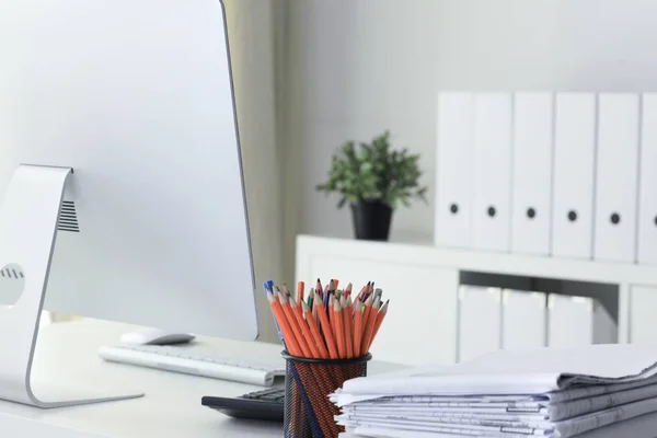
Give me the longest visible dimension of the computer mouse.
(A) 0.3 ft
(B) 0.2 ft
A
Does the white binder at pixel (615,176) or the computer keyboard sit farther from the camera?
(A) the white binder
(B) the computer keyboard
A
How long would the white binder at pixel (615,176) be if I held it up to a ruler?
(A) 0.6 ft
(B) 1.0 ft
B
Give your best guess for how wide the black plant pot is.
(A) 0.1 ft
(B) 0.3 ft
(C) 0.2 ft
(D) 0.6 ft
B
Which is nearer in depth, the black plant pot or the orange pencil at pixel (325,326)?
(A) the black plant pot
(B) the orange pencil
B
